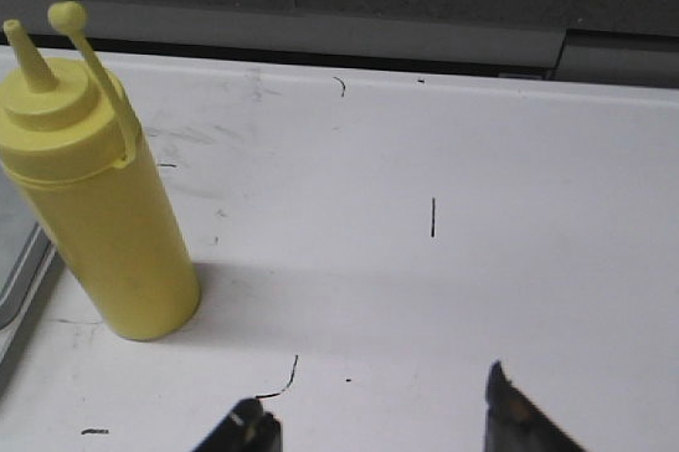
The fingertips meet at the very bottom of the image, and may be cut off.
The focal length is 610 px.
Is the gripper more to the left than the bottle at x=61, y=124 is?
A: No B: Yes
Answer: A
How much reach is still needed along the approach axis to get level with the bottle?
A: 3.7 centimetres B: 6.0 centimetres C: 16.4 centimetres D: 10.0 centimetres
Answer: C
